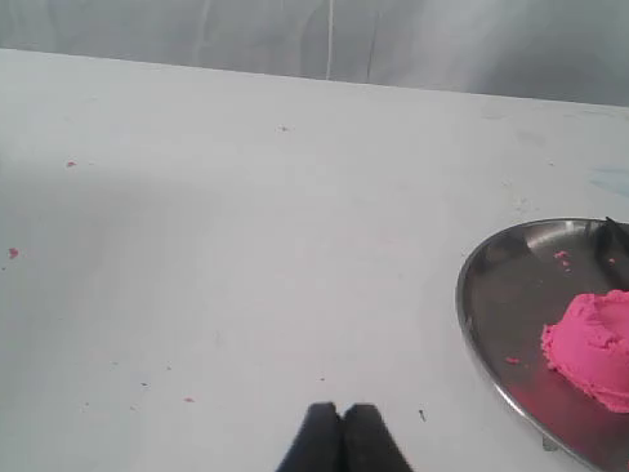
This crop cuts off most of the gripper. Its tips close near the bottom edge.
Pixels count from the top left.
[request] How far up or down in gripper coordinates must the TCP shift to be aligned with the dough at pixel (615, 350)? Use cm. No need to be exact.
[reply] down 8 centimetres
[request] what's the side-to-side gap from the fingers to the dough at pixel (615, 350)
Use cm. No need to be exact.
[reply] right 14 centimetres
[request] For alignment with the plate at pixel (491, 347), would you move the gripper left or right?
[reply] right
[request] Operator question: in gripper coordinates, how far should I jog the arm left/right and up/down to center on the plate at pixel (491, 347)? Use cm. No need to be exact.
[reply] right 9 centimetres, down 9 centimetres
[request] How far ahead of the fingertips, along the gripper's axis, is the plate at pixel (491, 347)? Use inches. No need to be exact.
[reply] 9 inches
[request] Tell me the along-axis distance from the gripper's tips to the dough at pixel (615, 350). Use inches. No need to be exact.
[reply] 8 inches
